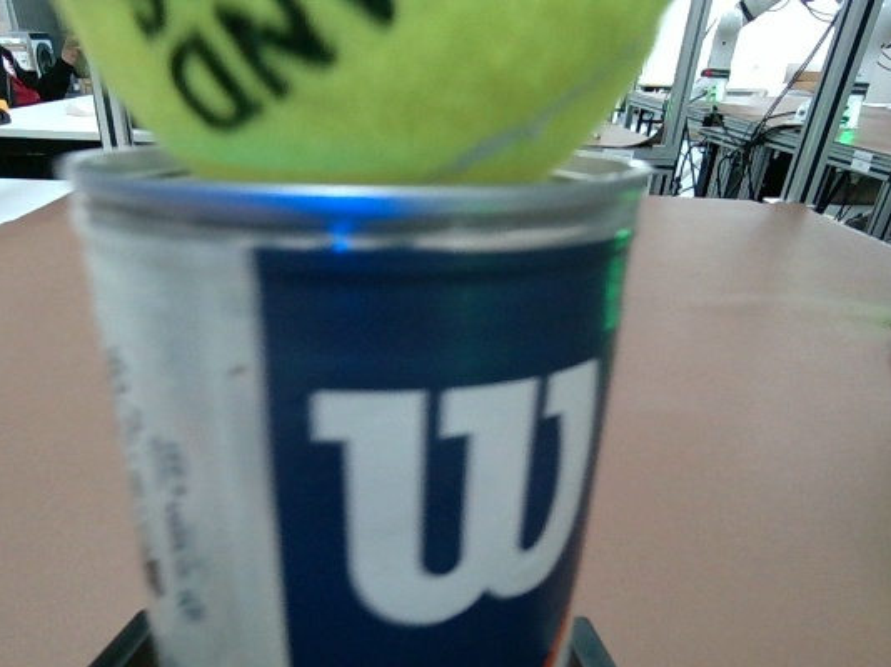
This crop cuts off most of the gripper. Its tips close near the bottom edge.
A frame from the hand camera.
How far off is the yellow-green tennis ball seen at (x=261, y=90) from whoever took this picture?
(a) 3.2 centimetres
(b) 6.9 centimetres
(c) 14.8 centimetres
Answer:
(b)
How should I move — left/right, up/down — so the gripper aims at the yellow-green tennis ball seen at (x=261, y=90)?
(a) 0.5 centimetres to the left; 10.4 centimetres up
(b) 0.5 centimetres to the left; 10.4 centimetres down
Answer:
(a)
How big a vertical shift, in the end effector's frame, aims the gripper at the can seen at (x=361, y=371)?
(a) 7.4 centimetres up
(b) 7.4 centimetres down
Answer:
(a)
